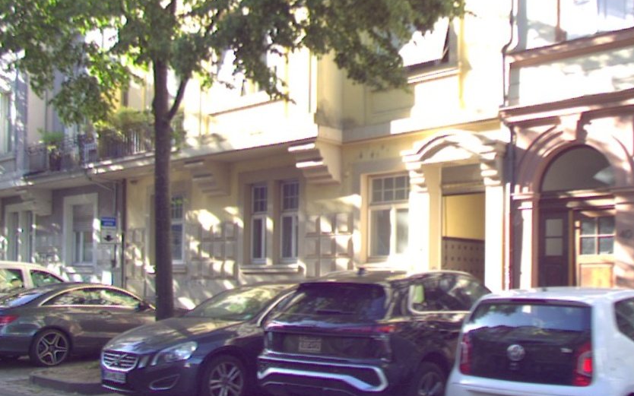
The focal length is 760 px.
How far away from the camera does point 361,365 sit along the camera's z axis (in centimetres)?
695

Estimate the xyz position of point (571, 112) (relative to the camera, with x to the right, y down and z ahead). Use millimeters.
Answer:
(4167, -1349, 12343)

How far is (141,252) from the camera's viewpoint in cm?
2106

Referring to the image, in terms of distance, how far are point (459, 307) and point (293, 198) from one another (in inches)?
443

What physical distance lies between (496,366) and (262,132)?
10.7 m

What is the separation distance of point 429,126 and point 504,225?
8.05ft

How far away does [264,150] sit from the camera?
17151 mm

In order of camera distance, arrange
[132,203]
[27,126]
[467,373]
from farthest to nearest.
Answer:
[27,126] → [132,203] → [467,373]

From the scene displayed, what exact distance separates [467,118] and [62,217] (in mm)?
15220

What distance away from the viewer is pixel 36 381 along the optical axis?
10765 millimetres

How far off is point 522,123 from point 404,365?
24.0 feet

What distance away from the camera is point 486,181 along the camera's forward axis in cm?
1344

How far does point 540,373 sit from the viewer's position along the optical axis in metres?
5.93

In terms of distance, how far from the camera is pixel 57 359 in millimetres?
12876

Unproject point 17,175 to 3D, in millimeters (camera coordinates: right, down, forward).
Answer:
(-9472, -667, 24740)

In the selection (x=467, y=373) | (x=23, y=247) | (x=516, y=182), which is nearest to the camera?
(x=467, y=373)

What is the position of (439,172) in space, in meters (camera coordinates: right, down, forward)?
(2.39, -0.48, 14.60)

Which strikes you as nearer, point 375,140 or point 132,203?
point 375,140

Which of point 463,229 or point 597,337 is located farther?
point 463,229

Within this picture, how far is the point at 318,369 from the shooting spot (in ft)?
23.4

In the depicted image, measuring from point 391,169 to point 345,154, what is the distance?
3.99 ft

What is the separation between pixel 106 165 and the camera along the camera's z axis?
20888mm

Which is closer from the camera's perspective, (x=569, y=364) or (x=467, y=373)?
(x=569, y=364)
